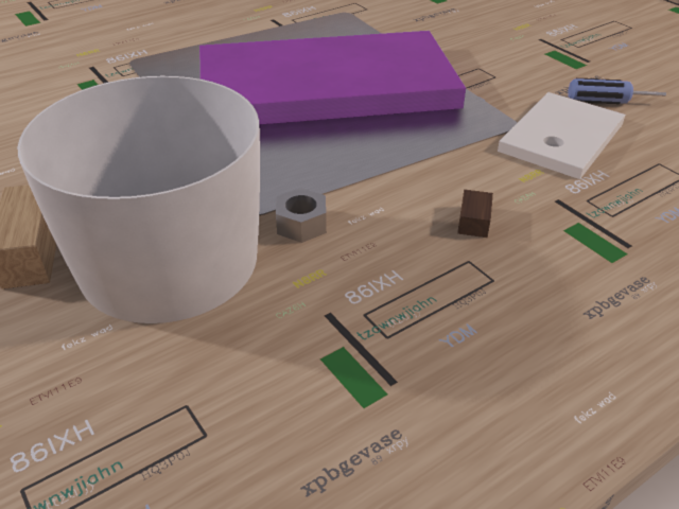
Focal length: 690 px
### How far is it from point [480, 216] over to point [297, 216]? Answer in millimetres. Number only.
139

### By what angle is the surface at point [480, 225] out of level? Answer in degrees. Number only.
89

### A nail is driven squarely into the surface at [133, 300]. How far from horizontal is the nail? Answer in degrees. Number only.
7

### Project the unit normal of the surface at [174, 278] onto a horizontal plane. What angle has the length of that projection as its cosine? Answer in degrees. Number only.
6

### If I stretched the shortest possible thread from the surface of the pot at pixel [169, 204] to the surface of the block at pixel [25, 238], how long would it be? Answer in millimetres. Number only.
14

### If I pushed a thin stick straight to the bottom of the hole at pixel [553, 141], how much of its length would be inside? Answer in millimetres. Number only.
8

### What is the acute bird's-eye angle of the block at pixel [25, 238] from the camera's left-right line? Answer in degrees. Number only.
79

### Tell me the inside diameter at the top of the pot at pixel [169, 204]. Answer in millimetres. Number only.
147

